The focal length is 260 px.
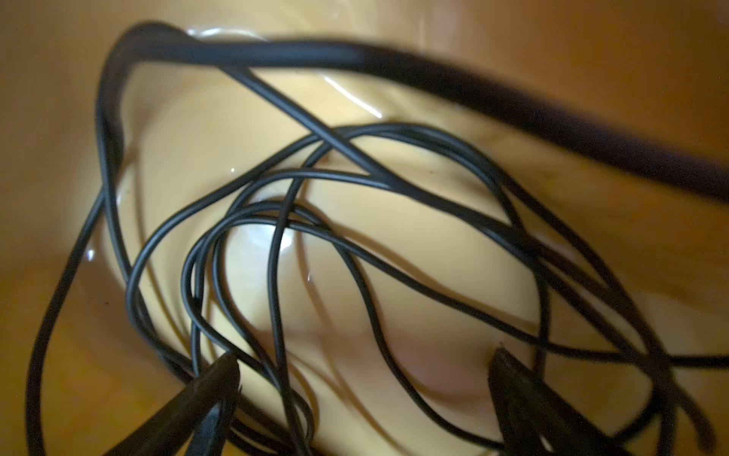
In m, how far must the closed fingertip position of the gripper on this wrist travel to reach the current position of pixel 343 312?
0.021

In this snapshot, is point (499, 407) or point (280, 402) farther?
point (280, 402)

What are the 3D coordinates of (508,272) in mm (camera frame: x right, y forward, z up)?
(65, 112, -21)

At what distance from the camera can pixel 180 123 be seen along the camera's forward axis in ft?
0.300

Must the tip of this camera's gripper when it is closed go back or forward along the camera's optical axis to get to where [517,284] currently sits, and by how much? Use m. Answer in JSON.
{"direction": "forward", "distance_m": 0.018}

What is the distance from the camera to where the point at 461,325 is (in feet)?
0.369

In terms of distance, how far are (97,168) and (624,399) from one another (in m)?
0.226

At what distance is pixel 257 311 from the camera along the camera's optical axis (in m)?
0.108

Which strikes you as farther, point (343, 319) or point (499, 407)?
point (343, 319)

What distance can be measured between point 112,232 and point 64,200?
22 millimetres

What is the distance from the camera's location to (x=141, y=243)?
10.2 cm

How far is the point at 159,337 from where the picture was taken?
10.7cm

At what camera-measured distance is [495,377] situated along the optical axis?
0.287 ft

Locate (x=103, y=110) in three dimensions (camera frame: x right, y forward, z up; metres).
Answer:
(-0.090, 0.090, 0.037)

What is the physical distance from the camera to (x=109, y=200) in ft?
0.316

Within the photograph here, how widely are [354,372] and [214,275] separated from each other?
70mm

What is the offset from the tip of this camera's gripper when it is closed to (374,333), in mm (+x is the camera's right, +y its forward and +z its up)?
(7, 14, 6)

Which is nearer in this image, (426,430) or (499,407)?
(499,407)

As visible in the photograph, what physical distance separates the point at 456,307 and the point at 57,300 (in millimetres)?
161

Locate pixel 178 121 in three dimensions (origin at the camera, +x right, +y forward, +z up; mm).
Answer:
(-65, 91, 33)

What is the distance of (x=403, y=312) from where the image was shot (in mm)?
111

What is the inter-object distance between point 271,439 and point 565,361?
0.430 feet

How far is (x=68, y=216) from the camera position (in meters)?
0.100

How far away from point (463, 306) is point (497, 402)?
3.2cm

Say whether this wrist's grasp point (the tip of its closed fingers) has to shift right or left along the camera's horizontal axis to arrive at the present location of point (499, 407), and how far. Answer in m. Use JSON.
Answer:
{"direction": "right", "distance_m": 0.048}
